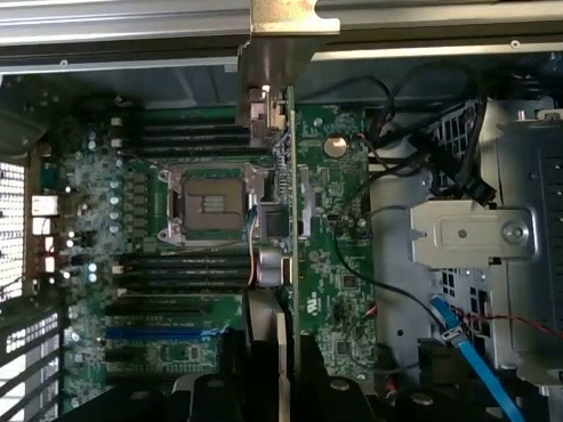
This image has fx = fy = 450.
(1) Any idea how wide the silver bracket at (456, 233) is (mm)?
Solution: About 47 mm
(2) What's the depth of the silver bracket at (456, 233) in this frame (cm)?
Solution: About 32.0 cm
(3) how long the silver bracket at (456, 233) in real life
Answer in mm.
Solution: About 83 mm
